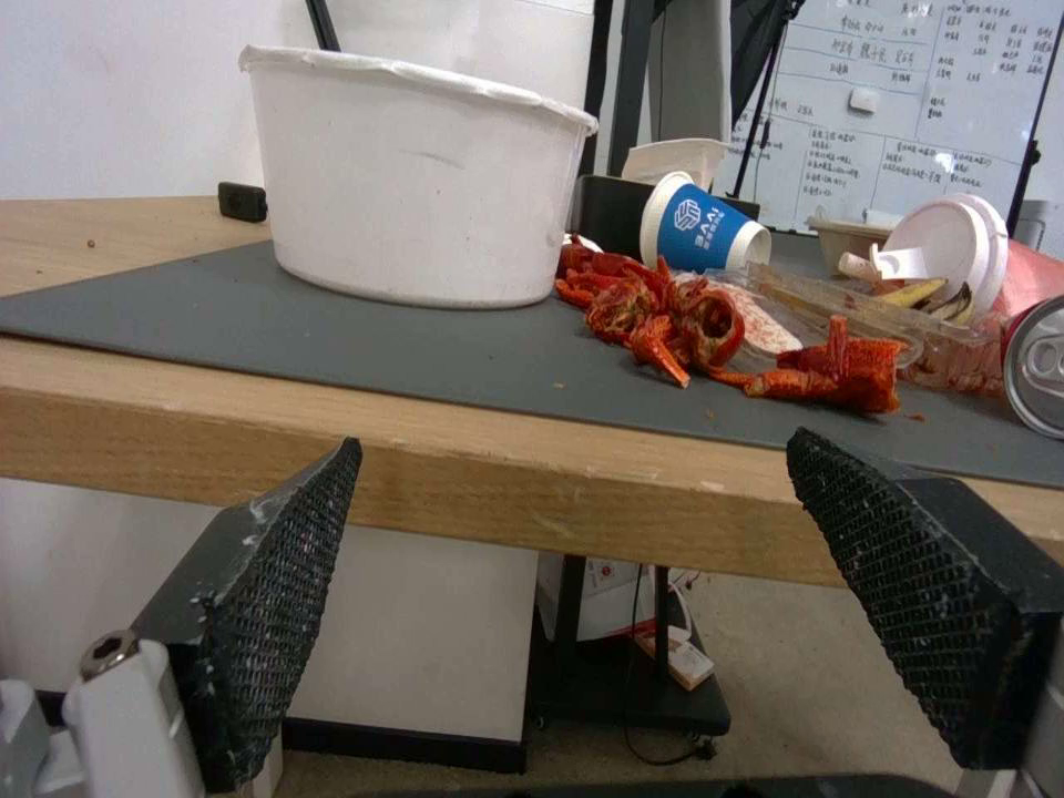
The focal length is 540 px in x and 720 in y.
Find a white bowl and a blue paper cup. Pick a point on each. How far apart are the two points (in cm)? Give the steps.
White bowl: pixel (419, 181), depth: about 25.5 cm
Blue paper cup: pixel (693, 228), depth: about 55.5 cm
Difference in the image plane: about 22.8 cm
Depth difference = 55.5 - 25.5 = 30.0 cm
Straight-line distance = sqrt(difference in the image plane^2 + depth difference^2) = sqrt(22.8^2 + 30.0^2) = 37.7 cm
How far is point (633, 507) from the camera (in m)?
0.142
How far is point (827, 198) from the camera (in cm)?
253.8
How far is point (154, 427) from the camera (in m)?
0.140
